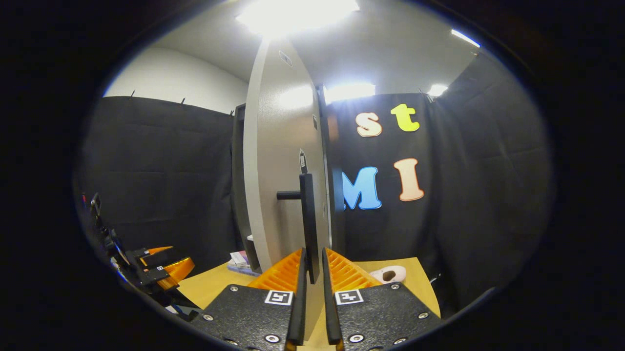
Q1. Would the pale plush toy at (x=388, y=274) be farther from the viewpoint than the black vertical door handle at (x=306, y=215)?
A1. yes

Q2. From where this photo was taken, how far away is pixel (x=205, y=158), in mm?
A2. It's about 991 millimeters away.

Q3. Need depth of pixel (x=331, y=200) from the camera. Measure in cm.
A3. Roughly 44.9 centimeters from the viewpoint.

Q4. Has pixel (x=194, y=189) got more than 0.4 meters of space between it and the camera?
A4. yes

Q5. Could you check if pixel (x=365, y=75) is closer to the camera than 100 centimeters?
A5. no

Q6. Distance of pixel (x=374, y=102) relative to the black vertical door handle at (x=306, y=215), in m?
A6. About 1.238 meters apart.

